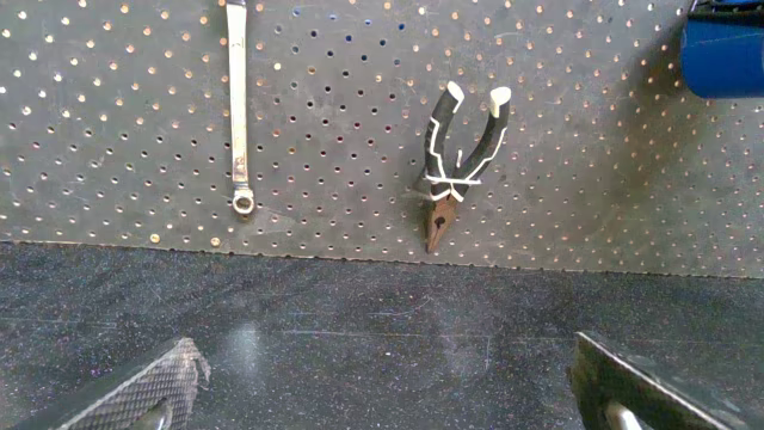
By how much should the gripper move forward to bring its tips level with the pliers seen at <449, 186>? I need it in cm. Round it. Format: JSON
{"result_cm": 23}
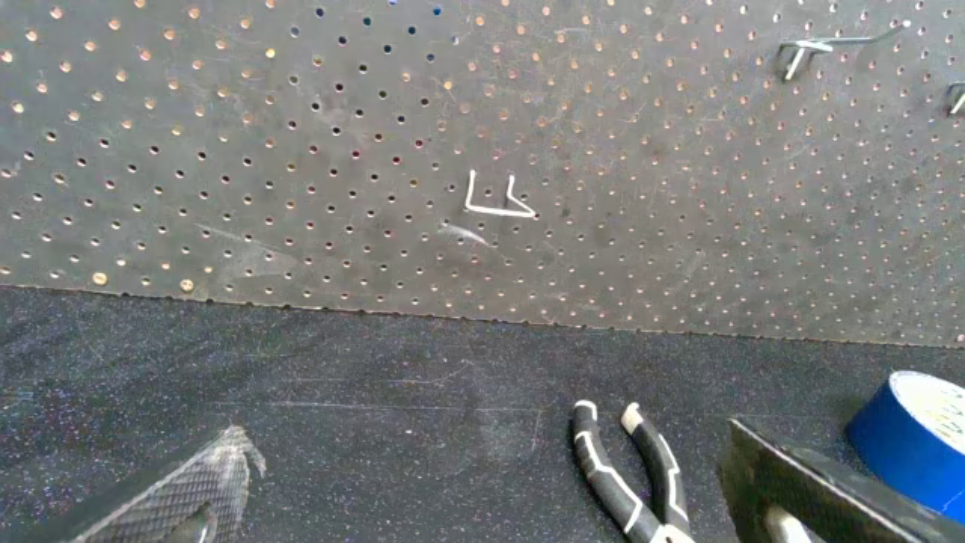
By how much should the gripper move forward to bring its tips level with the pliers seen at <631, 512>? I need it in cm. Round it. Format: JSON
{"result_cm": 10}
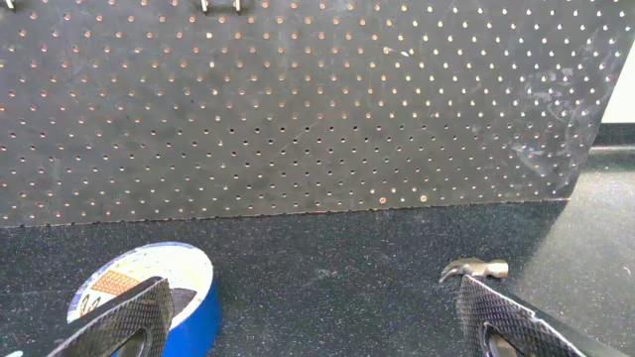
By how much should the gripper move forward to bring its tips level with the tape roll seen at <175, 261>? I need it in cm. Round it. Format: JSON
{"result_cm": 13}
